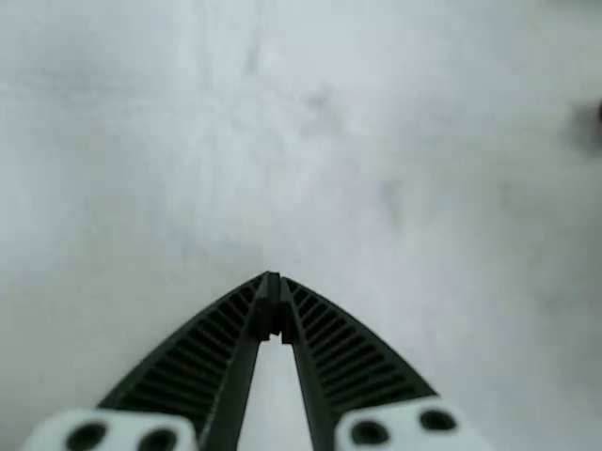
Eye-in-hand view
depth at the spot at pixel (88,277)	0.158 m.
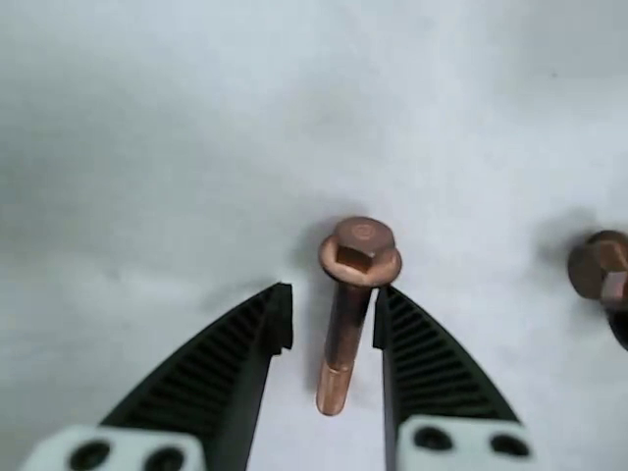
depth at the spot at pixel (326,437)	0.168 m.
